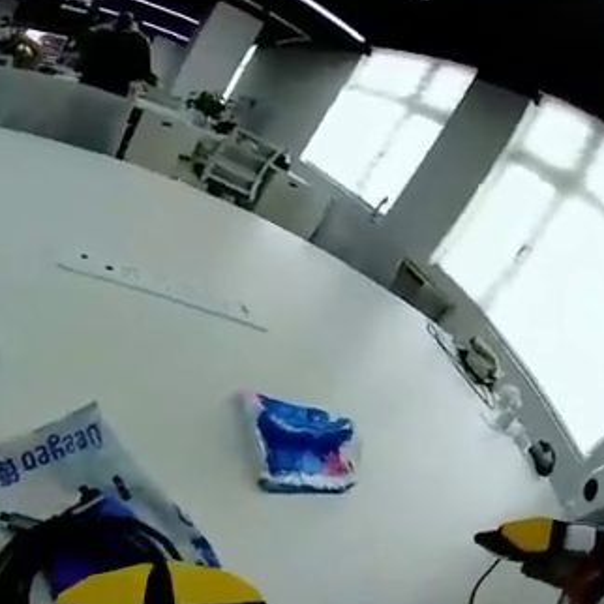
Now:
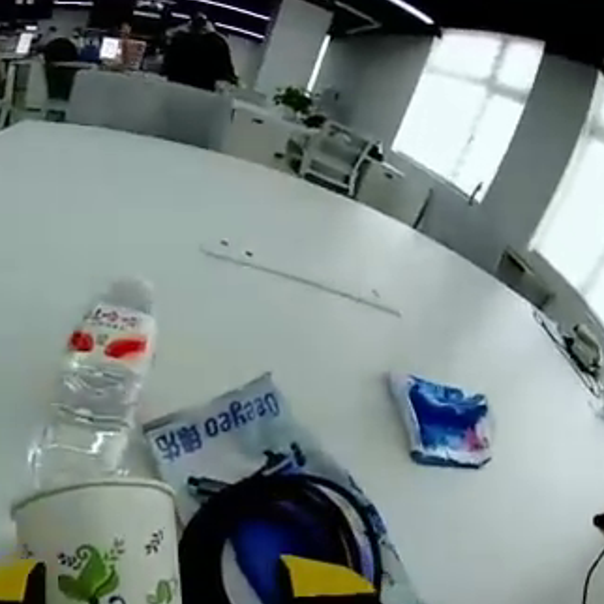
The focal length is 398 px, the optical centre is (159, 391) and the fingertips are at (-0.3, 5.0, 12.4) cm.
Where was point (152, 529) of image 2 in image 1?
out of view
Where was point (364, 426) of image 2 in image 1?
[209, 452]
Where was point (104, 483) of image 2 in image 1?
out of view
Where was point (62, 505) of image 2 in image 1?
out of view
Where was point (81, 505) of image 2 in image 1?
out of view
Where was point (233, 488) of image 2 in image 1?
[42, 526]
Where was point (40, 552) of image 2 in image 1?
out of view
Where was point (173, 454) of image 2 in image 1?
out of view
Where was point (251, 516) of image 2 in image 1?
[61, 551]
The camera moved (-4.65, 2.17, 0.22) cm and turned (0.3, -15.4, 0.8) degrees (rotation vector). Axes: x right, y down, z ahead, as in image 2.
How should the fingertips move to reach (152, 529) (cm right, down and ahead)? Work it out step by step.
Same point in image 1: out of view, so can't triangulate
Estimated depth ≈ 14.7 cm
Right of the camera ≈ -0.3 cm
Down from the camera ≈ 5.4 cm
From the fingertips = (right, down, depth) − fingertips = (-0.3, 5.4, 14.7) − (-0.3, 5.0, 12.4) = (0.0, 0.4, 2.3) cm
Would closing now pinch that exact spot? no
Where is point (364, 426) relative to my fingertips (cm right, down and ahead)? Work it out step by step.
Same point in image 1: (209, 452)
Lens distortion: too large to triangulate
Estimated depth ≈ 29.7 cm
Right of the camera ≈ 17.0 cm
Down from the camera ≈ 3.0 cm
From the fingertips = (right, down, depth) − fingertips = (17.0, 3.0, 29.7) − (-0.3, 5.0, 12.4) = (17.3, -2.0, 17.3) cm
Would closing now pinch that exact spot? no
